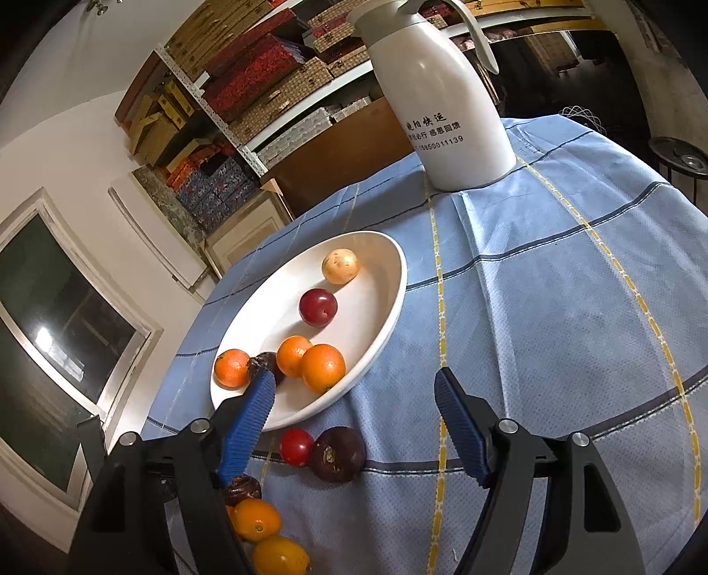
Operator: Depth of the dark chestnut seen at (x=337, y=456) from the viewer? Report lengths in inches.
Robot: about 6.1 in
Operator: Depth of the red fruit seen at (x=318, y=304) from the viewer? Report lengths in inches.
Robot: about 10.2 in
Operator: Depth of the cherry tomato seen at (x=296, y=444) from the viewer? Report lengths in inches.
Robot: about 6.9 in
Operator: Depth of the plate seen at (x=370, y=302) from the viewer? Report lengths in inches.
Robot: about 10.5 in
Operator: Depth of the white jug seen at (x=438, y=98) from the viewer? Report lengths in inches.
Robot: about 9.7 in
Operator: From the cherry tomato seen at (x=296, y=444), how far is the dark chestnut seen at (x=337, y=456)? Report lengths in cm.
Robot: about 3.7 cm
